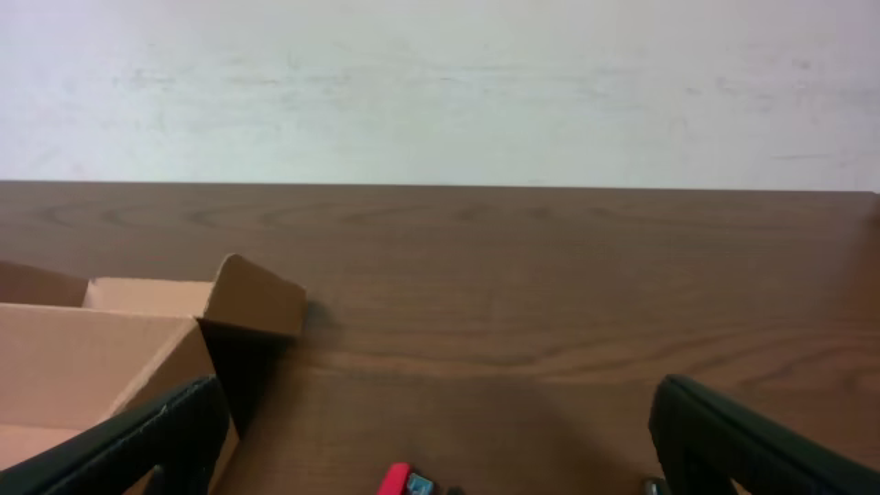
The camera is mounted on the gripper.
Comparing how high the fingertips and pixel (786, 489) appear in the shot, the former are higher.
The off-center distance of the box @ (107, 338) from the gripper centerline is 18.2 centimetres left.
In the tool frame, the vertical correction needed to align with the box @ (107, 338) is 7.7 centimetres down.
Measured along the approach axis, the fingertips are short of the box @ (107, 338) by 12.7 centimetres.
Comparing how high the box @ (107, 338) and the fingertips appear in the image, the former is higher.
